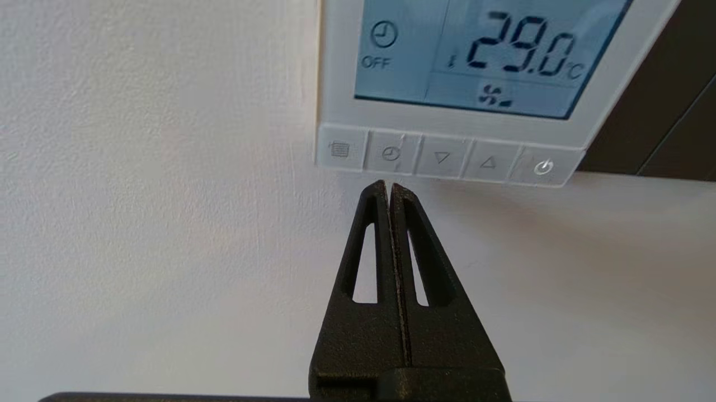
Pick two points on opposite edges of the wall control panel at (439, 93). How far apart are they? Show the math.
True size ≈ 8.5 cm
Endpoints: (319, 93), (621, 93)
Apparent size = 621 − 319 = 302 px
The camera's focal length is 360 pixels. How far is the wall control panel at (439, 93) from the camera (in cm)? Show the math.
Distance = focal length × true size ÷ apparent size = 360 × 8.5 ÷ 302 = 10.1 cm
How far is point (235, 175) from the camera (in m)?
0.138
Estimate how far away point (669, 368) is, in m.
0.246
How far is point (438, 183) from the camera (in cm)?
14.3
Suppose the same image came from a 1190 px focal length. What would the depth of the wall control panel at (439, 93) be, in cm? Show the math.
Distance = focal length × true size ÷ apparent size = 1190 × 8.5 ÷ 302 = 33.5 cm
